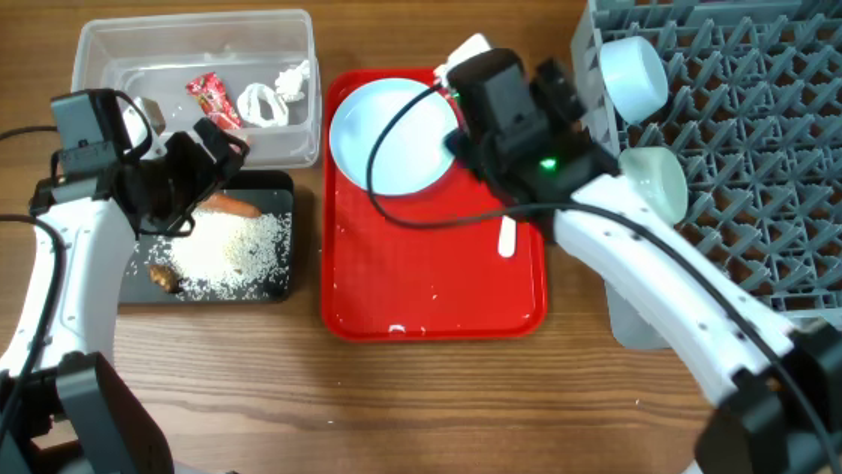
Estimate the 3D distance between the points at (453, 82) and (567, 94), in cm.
16.6
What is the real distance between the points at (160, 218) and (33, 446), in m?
0.343
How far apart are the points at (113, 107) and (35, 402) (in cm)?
31.5
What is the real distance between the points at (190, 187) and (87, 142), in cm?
12.8
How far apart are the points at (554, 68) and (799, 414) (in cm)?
39.5
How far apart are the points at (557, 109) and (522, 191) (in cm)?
18.0
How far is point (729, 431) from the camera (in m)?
0.426
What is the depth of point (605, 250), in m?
0.501
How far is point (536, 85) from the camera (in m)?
0.670
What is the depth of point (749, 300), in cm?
45.2
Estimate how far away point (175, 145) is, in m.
0.735
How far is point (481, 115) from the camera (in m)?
0.579
